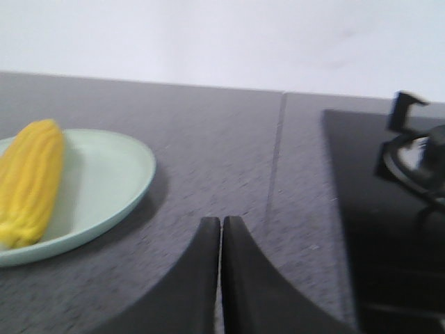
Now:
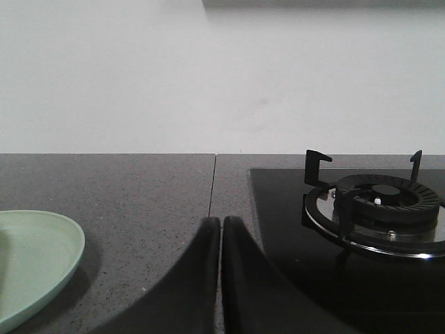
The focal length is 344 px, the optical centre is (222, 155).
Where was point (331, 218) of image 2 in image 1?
[415, 170]
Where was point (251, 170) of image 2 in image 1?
[324, 111]
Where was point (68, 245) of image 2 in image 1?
[137, 169]
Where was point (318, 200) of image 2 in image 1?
[401, 149]
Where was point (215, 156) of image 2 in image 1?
[285, 94]
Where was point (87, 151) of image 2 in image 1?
[154, 79]
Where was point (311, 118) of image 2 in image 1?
[401, 57]
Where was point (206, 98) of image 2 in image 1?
[280, 27]
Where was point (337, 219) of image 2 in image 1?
[426, 171]
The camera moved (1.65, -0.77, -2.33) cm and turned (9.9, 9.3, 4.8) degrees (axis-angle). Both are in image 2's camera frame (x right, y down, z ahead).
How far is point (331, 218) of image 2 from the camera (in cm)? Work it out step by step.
In image 1: (415, 170)
Lens distortion: small
Corrected for the turn = (415, 170) rotated by (-9.9, -9.3, -4.8) degrees = (353, 214)
Disparity in x = 353 − 331 = 22 px
Pixels from centre = 353 − 222 = 131 px
Depth = (focal length × move right − pixels from centre × move ahead) / disparity = (344 × 1.65 − 131 × (-2.33)) / 22 = (567.6 − (-305.23)) / 22 = 872.83 / 22 = 39.7 cm
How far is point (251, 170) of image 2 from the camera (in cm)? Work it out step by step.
In image 1: (324, 111)
Lens distortion: small
Corrected for the turn = (324, 111) rotated by (-9.9, -9.3, -4.8) degrees = (263, 165)
Disparity in x = 263 − 251 = 12 px
Pixels from centre = 263 − 222 = 41 px
Depth = (focal length × move right − pixels from centre × move ahead) / disparity = (344 × 1.65 − 41 × (-2.33)) / 12 = (567.6 − (-95.53)) / 12 = 663.13 / 12 = 55.3 cm
